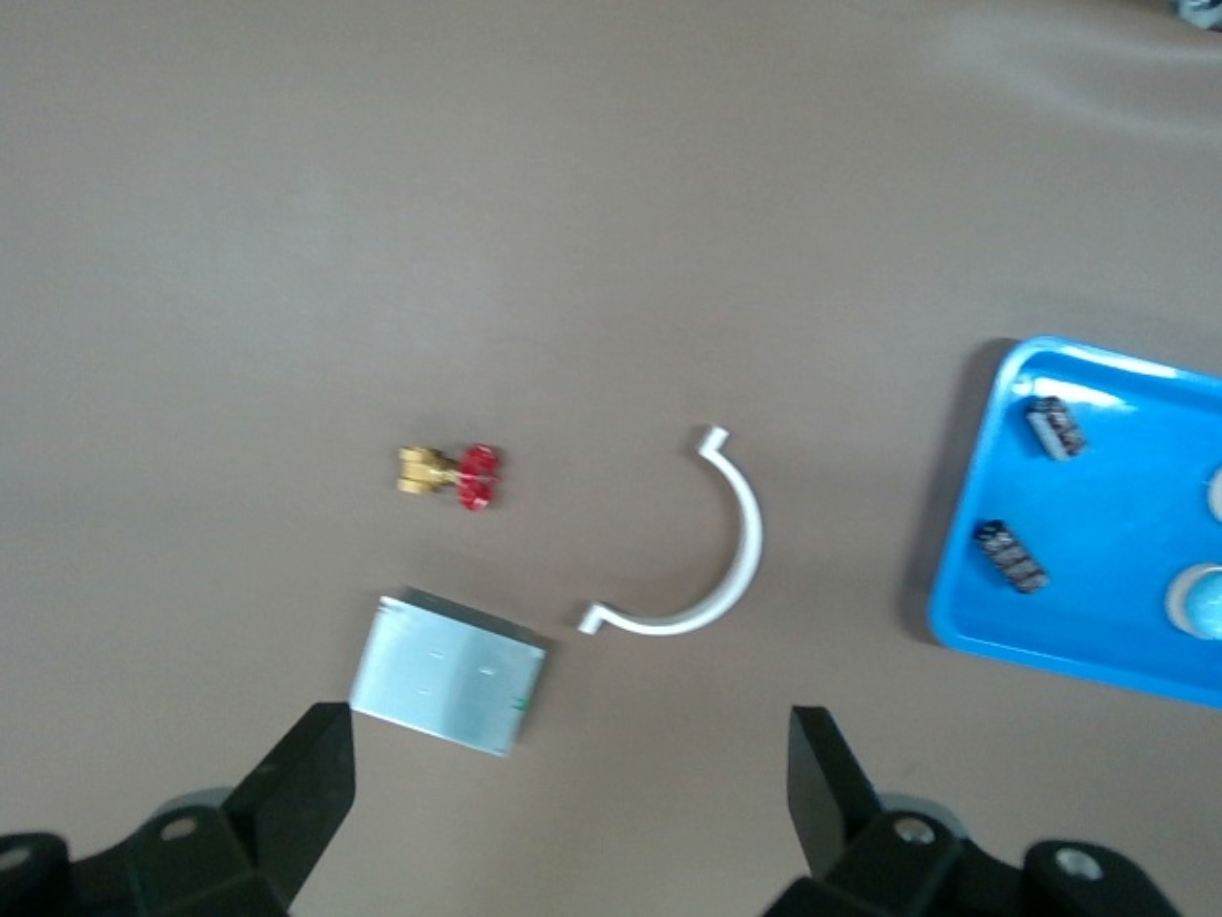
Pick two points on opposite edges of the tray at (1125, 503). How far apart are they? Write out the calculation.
Actual size ≈ 26.3 cm
Edges: (1069, 674), (1141, 359)
Size in pixels = √((1141 - 1069)² + (674 - 359)²) = 323 px
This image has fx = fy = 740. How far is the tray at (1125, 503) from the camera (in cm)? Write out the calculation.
Depth = focal length · actual size / size in pixels = 740 · 26.3 / 323 = 60.3 cm
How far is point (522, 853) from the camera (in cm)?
64.6
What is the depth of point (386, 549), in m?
0.608
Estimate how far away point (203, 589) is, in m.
0.606
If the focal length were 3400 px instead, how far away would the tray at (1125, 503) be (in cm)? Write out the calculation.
Depth = focal length · actual size / size in pixels = 3400 · 26.3 / 323 = 276.8 cm
